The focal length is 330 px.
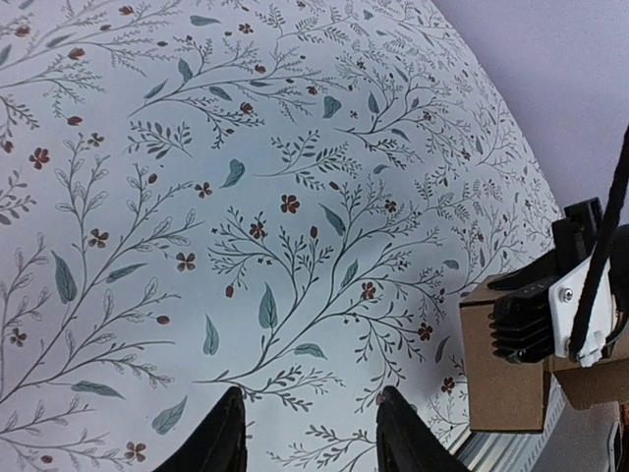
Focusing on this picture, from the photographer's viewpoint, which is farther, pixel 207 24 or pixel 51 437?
pixel 207 24

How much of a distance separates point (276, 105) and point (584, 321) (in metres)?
0.282

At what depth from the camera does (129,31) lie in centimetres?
24.2

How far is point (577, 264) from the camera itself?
159mm

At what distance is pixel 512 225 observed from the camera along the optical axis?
41.8 cm

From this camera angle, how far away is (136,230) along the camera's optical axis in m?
0.204

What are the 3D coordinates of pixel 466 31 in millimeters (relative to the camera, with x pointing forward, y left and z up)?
(598, -343, 441)

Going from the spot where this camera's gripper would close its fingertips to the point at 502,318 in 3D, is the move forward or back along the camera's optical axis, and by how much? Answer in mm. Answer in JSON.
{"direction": "forward", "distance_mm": 45}

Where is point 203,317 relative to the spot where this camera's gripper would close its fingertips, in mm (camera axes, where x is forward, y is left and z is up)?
(116, 72, -4)

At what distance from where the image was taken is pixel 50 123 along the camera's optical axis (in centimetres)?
19.1

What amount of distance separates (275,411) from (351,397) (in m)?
0.063

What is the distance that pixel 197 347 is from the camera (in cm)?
20.1

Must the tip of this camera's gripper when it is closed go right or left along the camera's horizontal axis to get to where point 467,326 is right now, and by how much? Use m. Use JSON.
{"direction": "right", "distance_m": 0.112}

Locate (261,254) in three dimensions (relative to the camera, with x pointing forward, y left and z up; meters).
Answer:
(0.241, 0.036, -0.017)

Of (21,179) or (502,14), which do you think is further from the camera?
(502,14)

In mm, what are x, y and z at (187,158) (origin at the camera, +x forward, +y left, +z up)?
(236, 93, 54)

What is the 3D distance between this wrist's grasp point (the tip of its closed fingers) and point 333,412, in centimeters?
15.9

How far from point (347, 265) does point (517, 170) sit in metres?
0.397

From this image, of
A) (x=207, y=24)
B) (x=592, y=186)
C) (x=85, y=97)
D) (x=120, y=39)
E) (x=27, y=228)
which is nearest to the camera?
(x=27, y=228)

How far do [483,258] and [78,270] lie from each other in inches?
15.67

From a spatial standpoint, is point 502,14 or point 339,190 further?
point 502,14

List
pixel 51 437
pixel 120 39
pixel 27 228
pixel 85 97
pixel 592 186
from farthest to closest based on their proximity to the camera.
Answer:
1. pixel 592 186
2. pixel 120 39
3. pixel 85 97
4. pixel 27 228
5. pixel 51 437

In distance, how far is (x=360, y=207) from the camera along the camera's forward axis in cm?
29.6

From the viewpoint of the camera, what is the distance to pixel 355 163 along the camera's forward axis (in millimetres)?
310

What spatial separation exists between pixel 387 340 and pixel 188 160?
21.6 cm

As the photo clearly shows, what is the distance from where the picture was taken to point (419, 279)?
0.994 feet

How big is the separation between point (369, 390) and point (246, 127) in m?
0.238
